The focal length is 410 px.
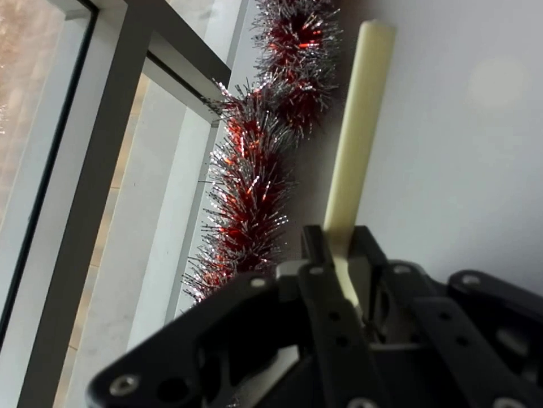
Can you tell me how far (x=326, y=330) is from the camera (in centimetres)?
9.4

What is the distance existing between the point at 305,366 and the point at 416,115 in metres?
0.332

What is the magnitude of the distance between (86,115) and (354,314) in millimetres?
492

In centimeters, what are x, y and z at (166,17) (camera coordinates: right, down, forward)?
(-14.0, -24.8, 55.1)

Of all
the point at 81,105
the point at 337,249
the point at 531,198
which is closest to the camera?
the point at 337,249

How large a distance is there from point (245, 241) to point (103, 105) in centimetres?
26.6

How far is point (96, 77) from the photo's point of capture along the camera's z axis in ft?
1.675

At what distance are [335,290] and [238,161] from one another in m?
0.287

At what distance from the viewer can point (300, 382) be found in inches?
3.40

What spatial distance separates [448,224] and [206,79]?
439mm

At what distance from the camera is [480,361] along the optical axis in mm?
83

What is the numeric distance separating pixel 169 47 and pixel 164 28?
0.026 m

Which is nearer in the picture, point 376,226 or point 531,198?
point 531,198

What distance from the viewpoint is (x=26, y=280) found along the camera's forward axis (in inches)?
19.57

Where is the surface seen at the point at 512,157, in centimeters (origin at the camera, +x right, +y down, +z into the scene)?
(19.3, -3.7, 33.7)

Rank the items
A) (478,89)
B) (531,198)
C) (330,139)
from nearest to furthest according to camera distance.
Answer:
(531,198)
(478,89)
(330,139)

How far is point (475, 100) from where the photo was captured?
35.9 cm

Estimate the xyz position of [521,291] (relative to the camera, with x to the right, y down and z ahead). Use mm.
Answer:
(70, 25, 118)

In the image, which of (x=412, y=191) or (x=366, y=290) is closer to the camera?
(x=366, y=290)

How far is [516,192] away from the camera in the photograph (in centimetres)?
33.0

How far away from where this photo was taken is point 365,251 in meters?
0.147

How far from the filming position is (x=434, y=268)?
0.344 meters

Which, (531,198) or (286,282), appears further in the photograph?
(531,198)
